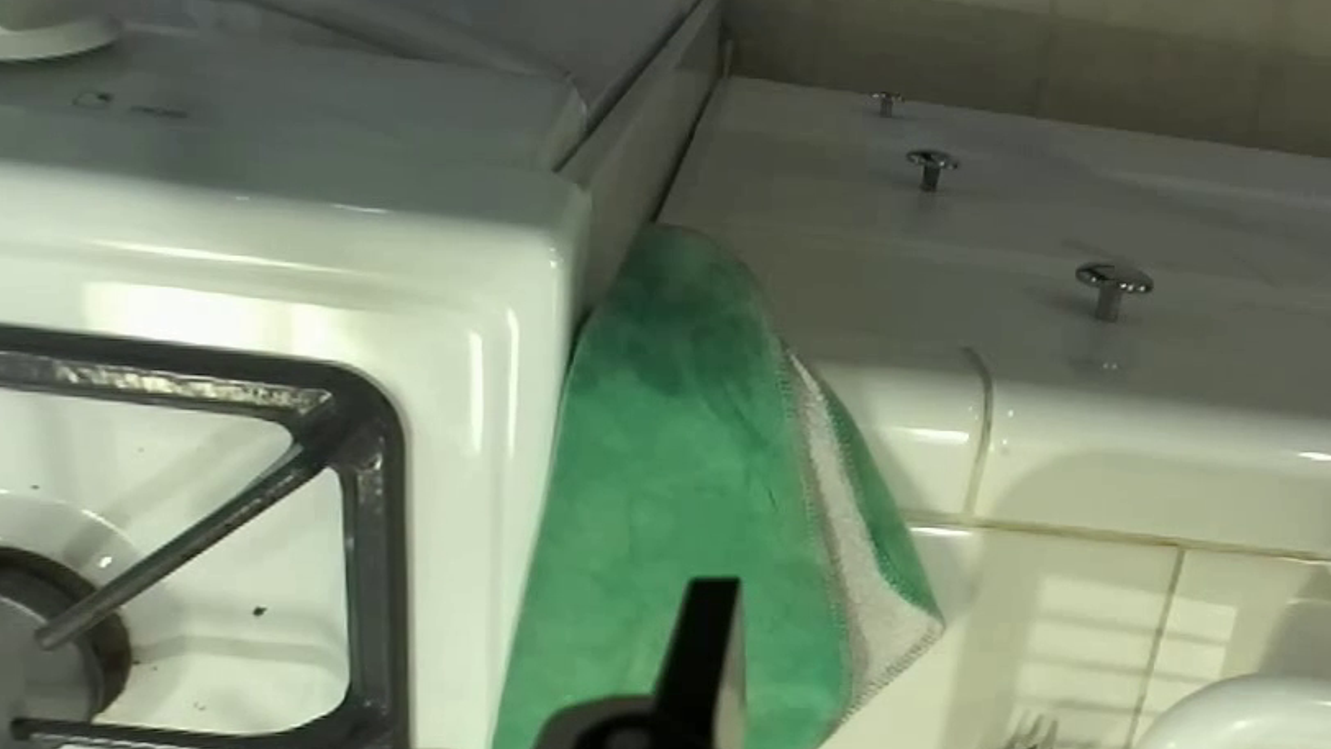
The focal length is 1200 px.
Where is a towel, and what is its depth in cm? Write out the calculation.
Pixel: (712, 477)
Endpoints: (548, 495), (921, 573)
Span in pixels = √((921 - 548)² + (573 - 495)²) = 381 px
Real span ≈ 11.2 cm
Distance = focal length × real span / span in pixels = 1200 × 11.2 / 381 = 35.3 cm
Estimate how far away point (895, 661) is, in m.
0.380
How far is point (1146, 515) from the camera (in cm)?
36.5
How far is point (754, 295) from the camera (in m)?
0.341
